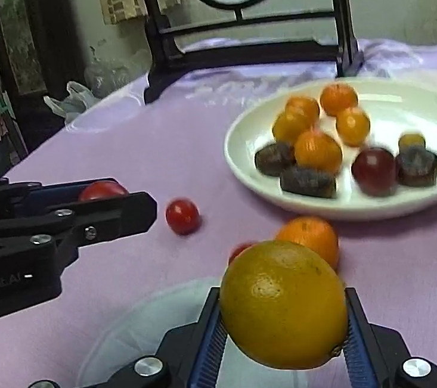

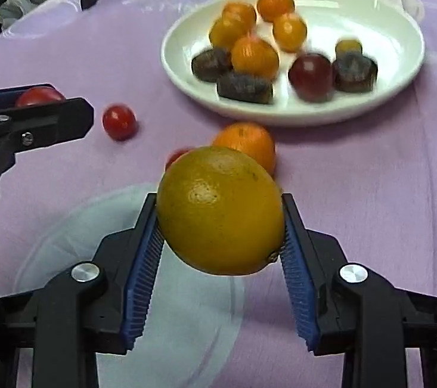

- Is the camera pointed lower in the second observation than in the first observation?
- Yes
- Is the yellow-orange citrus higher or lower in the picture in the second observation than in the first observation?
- Higher
